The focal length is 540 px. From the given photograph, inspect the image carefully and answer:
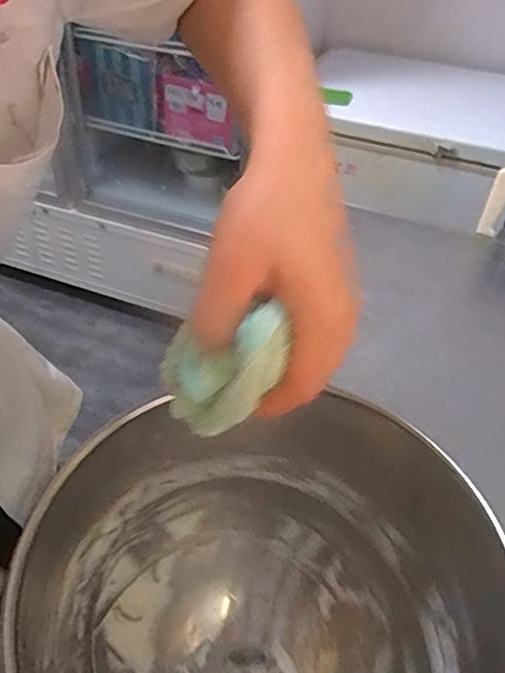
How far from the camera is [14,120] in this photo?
0.918 ft

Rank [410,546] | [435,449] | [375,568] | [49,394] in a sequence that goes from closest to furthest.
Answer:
1. [435,449]
2. [410,546]
3. [375,568]
4. [49,394]

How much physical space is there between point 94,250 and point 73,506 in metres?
1.43

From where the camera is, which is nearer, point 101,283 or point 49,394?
point 49,394

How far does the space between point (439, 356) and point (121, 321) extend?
4.094 feet

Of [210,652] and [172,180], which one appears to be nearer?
[210,652]

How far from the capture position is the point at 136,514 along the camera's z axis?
362mm

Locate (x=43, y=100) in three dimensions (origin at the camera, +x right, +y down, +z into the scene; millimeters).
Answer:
(-107, -121, 275)

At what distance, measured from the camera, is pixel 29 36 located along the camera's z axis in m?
0.25

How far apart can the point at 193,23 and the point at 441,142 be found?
0.87m

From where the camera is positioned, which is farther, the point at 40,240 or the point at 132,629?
the point at 40,240

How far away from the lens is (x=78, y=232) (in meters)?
1.64

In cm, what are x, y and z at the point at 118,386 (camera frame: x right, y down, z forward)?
(-40.6, 15.1, 165.5)

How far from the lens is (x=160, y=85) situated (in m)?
1.33

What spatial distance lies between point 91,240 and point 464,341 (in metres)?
1.24

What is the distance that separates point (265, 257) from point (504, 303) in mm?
647

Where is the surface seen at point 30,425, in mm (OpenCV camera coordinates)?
(-189, 76, 469)

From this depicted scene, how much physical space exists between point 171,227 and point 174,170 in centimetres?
19.6

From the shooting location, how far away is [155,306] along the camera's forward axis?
167.1cm

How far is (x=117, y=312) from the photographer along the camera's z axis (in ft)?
5.72

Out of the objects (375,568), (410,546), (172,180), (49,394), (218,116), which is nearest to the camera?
(410,546)

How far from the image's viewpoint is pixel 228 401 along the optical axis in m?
0.25

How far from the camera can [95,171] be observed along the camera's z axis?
1539mm
